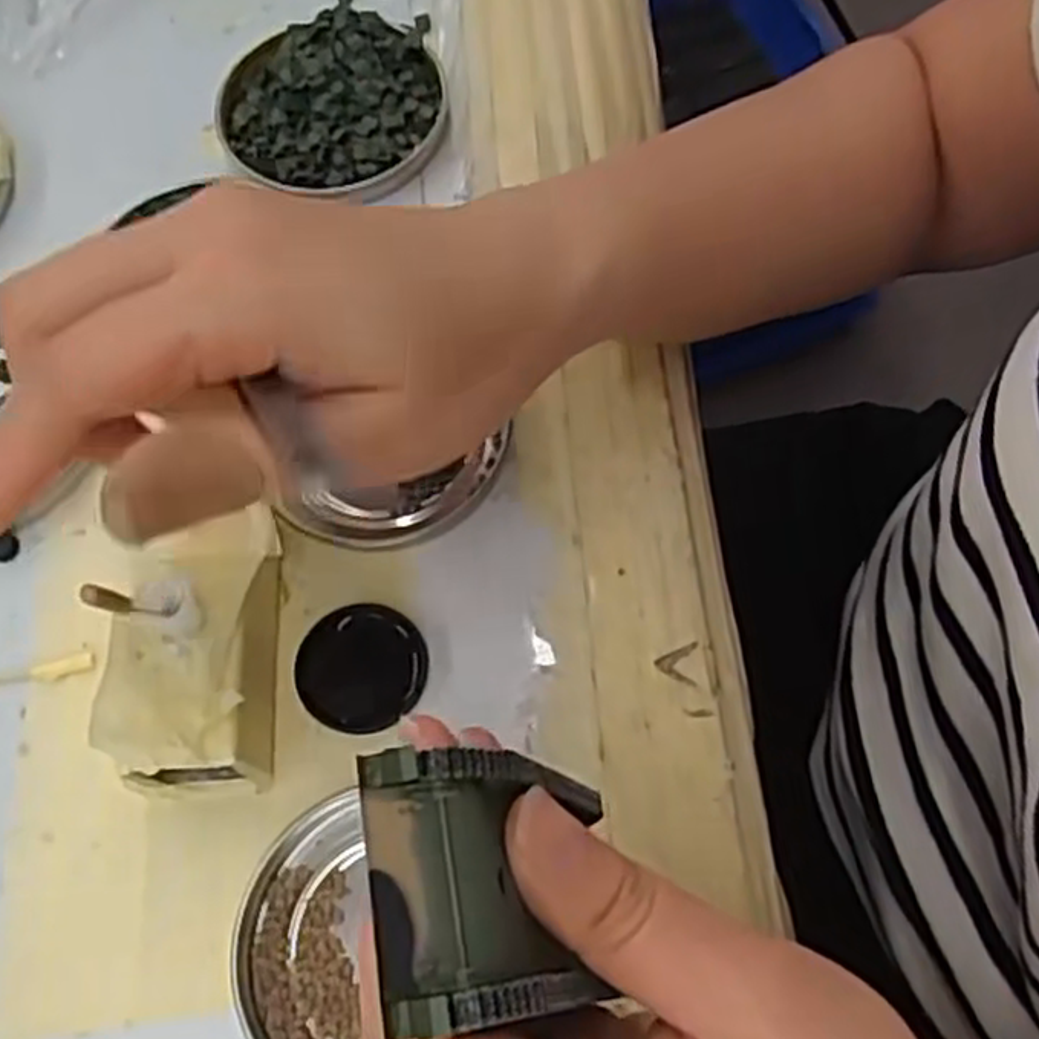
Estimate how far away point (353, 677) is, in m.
0.293
